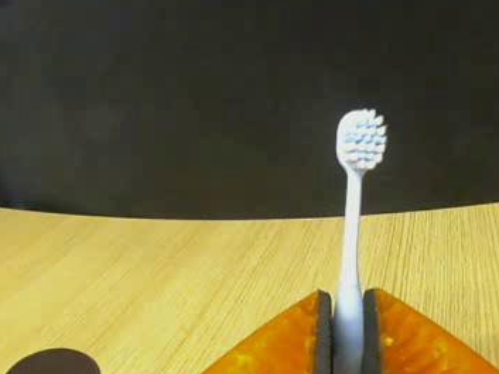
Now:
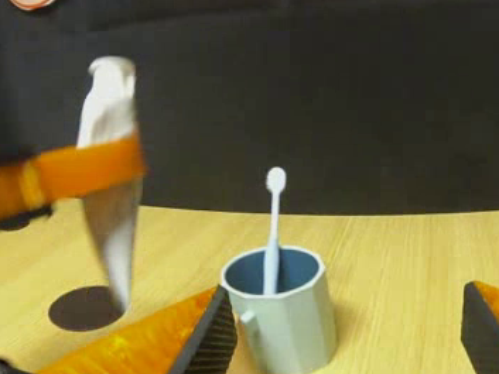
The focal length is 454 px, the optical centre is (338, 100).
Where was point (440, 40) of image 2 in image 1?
out of view
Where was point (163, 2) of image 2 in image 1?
out of view
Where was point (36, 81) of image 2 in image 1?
out of view
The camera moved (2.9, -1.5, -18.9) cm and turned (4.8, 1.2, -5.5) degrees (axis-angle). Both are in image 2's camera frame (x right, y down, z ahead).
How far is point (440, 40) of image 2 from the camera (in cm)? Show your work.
In image 1: out of view, so can't triangulate
Estimated depth ≈ 47.1 cm
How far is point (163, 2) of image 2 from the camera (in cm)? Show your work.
In image 1: out of view, so can't triangulate
Estimated depth ≈ 53.0 cm
